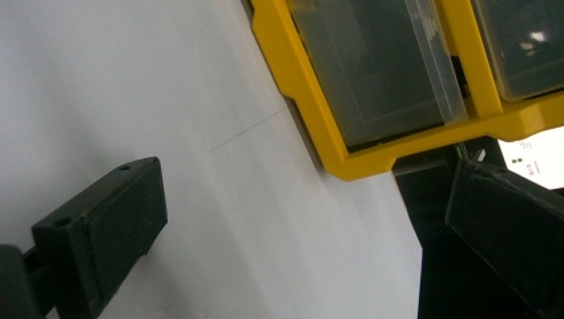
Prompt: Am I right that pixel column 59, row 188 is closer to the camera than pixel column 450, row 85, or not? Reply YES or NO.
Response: YES.

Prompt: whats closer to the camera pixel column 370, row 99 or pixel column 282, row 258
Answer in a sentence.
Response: Of pixel column 370, row 99 and pixel column 282, row 258, the lower depth value goes to pixel column 282, row 258.

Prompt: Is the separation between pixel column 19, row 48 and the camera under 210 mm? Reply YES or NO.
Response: YES.

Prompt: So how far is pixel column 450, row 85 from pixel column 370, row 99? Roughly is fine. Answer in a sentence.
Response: The distance of pixel column 450, row 85 from pixel column 370, row 99 is about 47 mm.

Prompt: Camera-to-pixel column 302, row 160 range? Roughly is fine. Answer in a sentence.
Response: The estimated depth of pixel column 302, row 160 from the camera is 208 mm.

